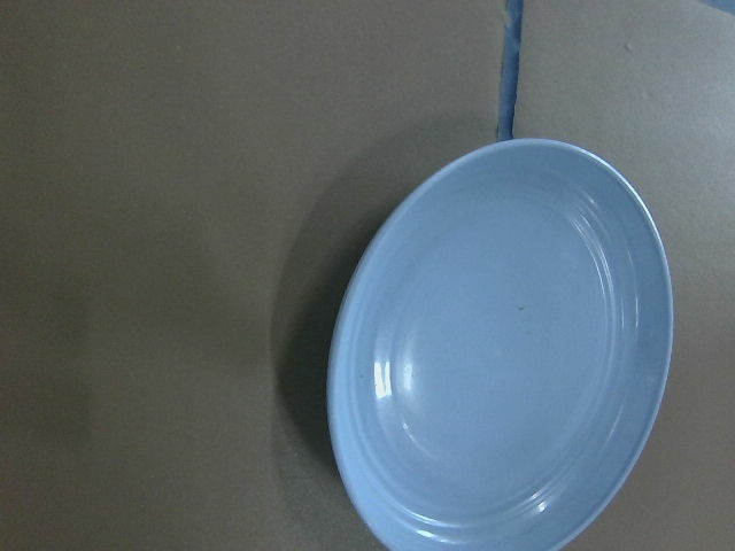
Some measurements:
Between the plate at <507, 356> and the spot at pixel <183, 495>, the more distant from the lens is the plate at <507, 356>.
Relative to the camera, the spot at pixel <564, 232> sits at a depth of 10.8in.
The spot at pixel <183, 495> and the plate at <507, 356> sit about 6.3in from each other.
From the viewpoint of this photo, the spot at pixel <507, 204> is 10.0in away.
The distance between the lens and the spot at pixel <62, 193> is 6.9in.
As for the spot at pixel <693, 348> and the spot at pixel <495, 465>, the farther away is the spot at pixel <693, 348>.
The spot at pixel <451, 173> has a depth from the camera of 8.4in.
